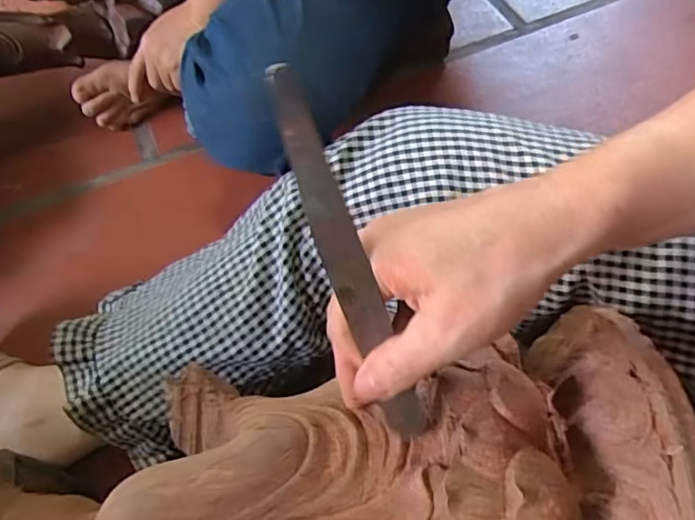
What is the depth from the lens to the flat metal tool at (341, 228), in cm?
24.4
